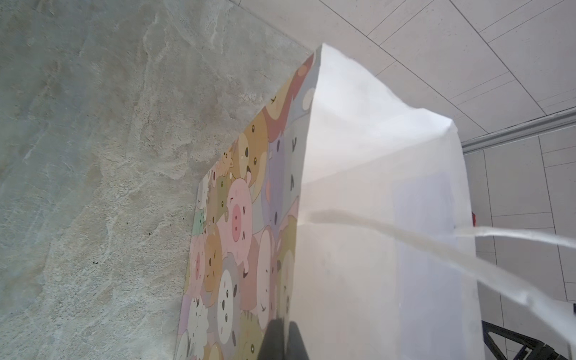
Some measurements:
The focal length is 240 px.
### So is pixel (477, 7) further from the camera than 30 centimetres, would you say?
Yes.

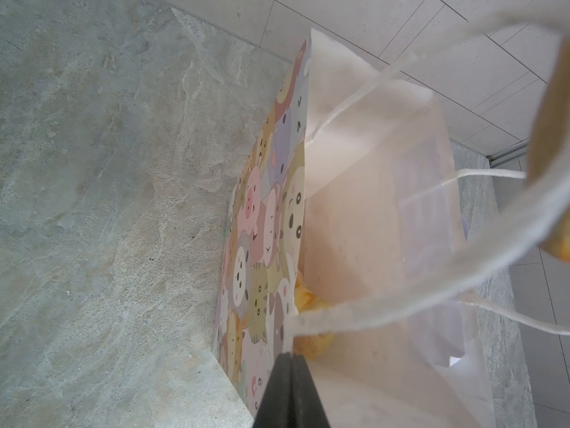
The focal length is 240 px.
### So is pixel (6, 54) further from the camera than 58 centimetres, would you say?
No.

